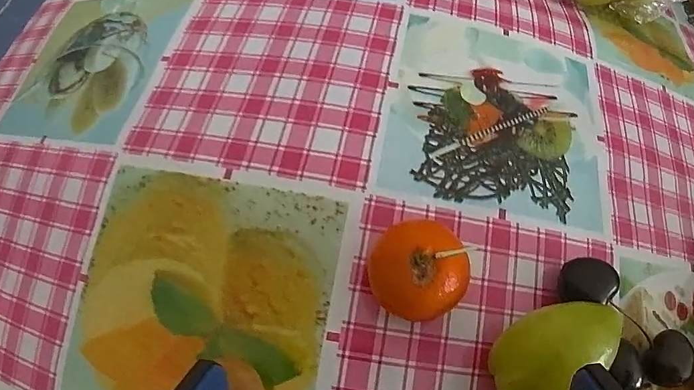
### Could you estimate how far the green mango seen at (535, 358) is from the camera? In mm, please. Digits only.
130

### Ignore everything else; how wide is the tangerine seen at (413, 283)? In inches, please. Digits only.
1.2

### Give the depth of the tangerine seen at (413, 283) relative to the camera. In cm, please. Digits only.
13.5

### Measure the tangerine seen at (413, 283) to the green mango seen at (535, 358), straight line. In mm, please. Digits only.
49

